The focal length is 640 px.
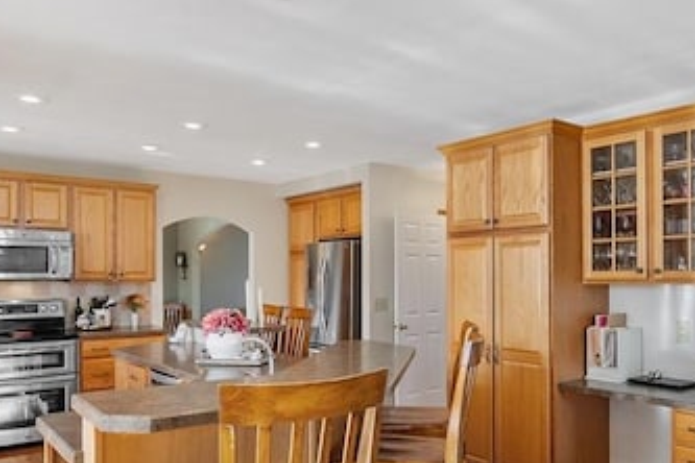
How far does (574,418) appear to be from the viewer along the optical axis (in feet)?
12.2

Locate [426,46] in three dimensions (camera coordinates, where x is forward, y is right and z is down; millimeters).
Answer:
(3085, 393, -873)

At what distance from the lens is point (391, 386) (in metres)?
2.28

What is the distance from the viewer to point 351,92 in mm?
3843

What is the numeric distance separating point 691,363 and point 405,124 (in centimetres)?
246

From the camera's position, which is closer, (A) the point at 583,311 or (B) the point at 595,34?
(B) the point at 595,34

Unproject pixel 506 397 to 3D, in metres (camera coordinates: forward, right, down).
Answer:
(3.93, 1.03, 1.07)

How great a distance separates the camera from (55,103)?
4229mm

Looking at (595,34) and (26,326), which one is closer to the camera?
(595,34)

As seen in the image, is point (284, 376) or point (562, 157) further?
point (562, 157)

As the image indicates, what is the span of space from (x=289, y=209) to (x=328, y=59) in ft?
13.5

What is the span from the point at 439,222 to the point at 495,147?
2.25 metres

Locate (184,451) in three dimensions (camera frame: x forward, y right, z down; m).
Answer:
(1.90, -0.48, 0.66)

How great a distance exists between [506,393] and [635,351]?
2.76 ft

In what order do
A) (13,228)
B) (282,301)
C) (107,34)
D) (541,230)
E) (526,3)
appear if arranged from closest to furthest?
(526,3) < (107,34) < (541,230) < (13,228) < (282,301)

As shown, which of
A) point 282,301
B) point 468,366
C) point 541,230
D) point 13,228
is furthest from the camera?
point 282,301

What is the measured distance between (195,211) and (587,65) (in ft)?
15.1

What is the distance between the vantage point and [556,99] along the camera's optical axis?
387 centimetres

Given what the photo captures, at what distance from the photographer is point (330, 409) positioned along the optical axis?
1.48 m

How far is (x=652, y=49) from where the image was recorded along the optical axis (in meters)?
2.98

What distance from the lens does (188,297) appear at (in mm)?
10166

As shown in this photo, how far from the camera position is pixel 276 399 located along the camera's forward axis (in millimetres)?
1416

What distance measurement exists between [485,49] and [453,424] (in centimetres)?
182
